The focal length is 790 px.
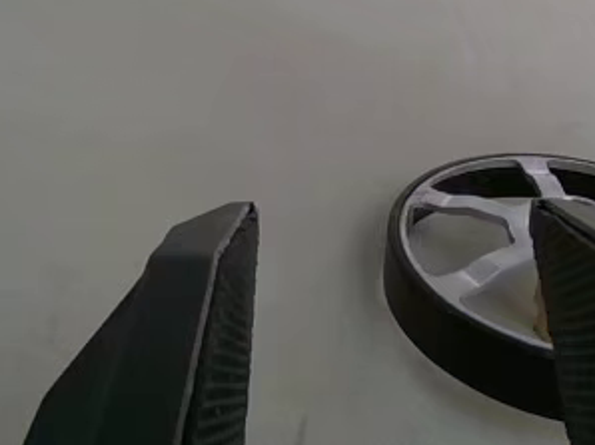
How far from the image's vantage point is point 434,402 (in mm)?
180

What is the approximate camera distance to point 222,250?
0.083m

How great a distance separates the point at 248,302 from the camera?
3.90 inches

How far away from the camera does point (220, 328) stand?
7.6cm

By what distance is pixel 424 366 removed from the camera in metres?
0.187

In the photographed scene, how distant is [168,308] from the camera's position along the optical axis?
0.240 ft

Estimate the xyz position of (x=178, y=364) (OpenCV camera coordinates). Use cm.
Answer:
(-1.0, 1.2, 6.8)

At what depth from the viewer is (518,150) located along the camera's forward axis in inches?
10.35

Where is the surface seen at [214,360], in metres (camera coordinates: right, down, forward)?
(-0.007, 0.012, 0.072)

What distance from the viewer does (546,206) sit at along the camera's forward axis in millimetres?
100

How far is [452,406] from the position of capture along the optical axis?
18.0cm
